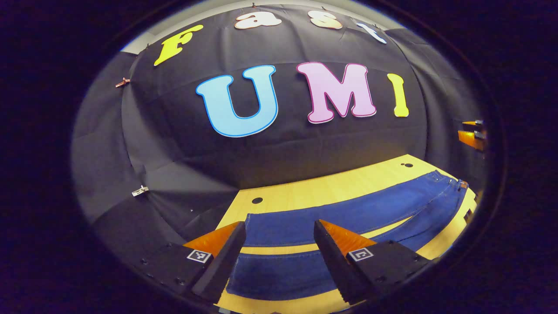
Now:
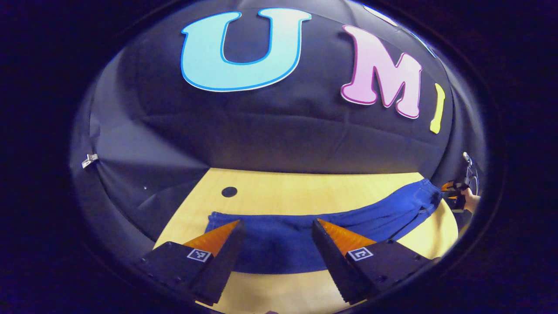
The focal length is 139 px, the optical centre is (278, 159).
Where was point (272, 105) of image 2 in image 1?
[270, 138]
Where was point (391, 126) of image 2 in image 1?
[355, 128]
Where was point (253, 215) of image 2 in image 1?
[277, 212]
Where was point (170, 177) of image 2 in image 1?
[207, 202]
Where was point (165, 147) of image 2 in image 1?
[201, 179]
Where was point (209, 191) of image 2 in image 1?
[241, 206]
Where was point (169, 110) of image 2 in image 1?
[202, 152]
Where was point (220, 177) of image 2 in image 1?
[247, 195]
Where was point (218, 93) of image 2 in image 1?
[238, 138]
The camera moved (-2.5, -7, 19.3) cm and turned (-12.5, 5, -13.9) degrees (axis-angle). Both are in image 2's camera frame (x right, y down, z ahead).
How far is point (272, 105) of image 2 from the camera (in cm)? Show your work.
Match in image 1: (270, 138)
Lens distortion: too large to triangulate
Estimated depth ≈ 30.5 cm
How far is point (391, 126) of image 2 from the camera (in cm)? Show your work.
Match in image 1: (355, 128)
Lens distortion: too large to triangulate
Estimated depth ≈ 32.3 cm
